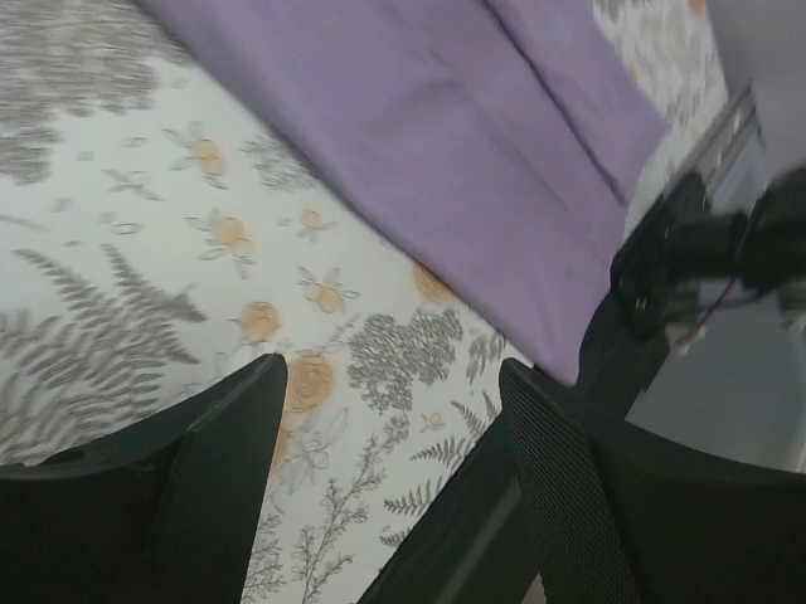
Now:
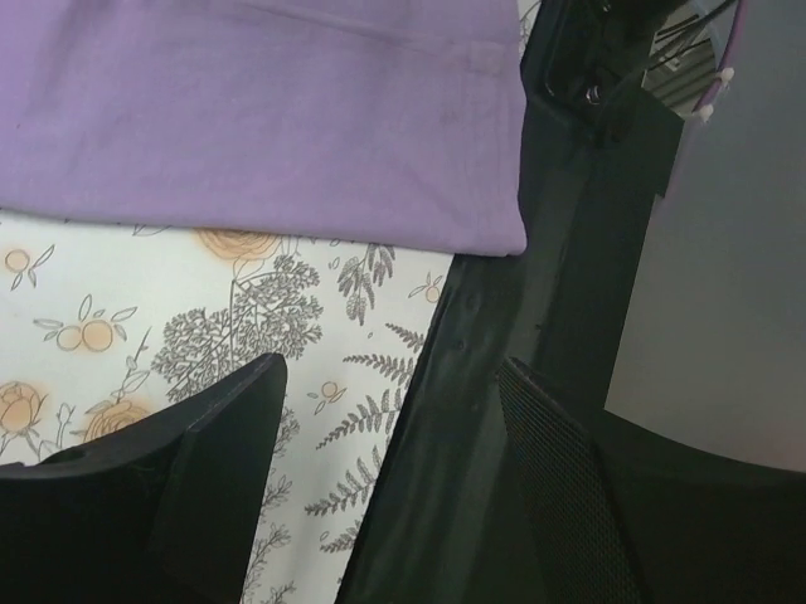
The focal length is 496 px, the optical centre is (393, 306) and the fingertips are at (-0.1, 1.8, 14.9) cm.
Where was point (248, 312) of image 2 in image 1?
[416, 337]
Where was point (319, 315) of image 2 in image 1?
[452, 362]
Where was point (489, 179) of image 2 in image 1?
[572, 325]
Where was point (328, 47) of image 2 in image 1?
[532, 191]
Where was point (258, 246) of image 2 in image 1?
[440, 293]
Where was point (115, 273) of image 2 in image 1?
[358, 263]
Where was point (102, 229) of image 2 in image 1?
[366, 227]
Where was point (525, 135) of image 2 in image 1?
[598, 308]
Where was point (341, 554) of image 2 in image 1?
[389, 549]
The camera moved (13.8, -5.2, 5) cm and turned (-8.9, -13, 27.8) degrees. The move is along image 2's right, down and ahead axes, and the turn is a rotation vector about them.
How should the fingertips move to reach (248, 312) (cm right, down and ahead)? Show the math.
Same point in image 1: (416, 337)
Lens distortion: small
Without the rotation = (416, 337) rotated by (8.9, 13, -27.8) degrees = (522, 219)
Parallax in x = 522 − 248 = 274 px
Pixels from centre = 522 − 393 = 129 px
Depth = (focal length × move right − pixels from centre × move ahead) ÷ parallax = (496 × 13.8 − 129 × 5) ÷ 274 = (6844.8 − 645) ÷ 274 = 6199.8 ÷ 274 = 22.6 cm
Right of the camera = (x − centre x) × depth ÷ focal length = (248 − 393) × 22.6 ÷ 496 = -6.6 cm
Down from the camera = (y − centre y) × depth ÷ focal length = (312 − 306) × 22.6 ÷ 496 = 0.3 cm
Offset = (right, down, depth) − fingertips = (-6.6, 0.3, 22.6) − (-0.1, 1.8, 14.9) = (-6.5, -1.5, 7.7) cm
Between the fingers? no
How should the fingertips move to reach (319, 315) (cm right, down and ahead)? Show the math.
Same point in image 1: (452, 362)
Lens distortion: small
Without the rotation = (452, 362) rotated by (8.9, 13, -27.8) degrees = (569, 224)
Parallax in x = 569 − 319 = 250 px
Pixels from centre = 569 − 393 = 176 px
Depth = (focal length × move right − pixels from centre × move ahead) ÷ parallax = (496 × 13.8 − 176 × 5) ÷ 250 = (6844.8 − 880) ÷ 250 = 5964.8 ÷ 250 = 23.9 cm
Right of the camera = (x − centre x) × depth ÷ focal length = (319 − 393) × 23.9 ÷ 496 = -3.6 cm
Down from the camera = (y − centre y) × depth ÷ focal length = (315 − 306) × 23.9 ÷ 496 = 0.4 cm
Offset = (right, down, depth) − fingertips = (-3.6, 0.4, 23.9) − (-0.1, 1.8, 14.9) = (-3.5, -1.4, 9.0) cm
Between the fingers? no
